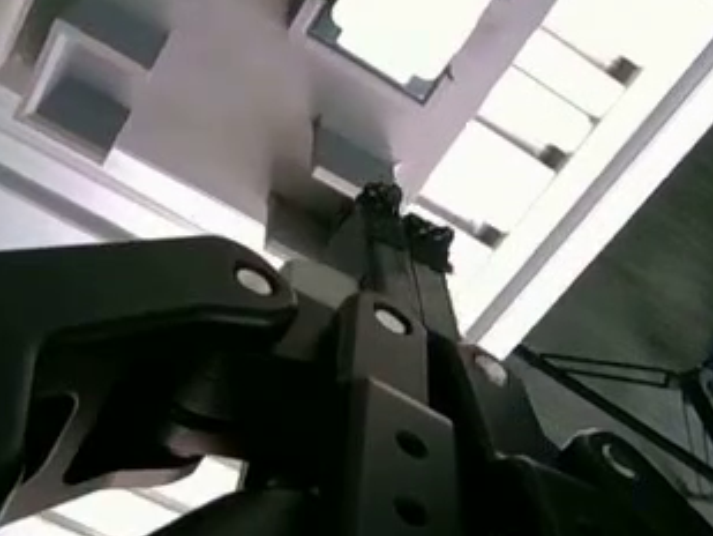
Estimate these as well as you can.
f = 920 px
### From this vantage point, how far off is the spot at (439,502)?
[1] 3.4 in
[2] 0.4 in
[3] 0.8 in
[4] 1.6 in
1

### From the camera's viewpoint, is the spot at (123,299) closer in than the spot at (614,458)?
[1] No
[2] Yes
2

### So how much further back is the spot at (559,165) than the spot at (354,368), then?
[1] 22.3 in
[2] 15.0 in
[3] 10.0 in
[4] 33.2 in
3

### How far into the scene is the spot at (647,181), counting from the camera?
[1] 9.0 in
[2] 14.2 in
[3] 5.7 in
2

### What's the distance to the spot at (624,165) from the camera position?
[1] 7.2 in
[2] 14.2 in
2

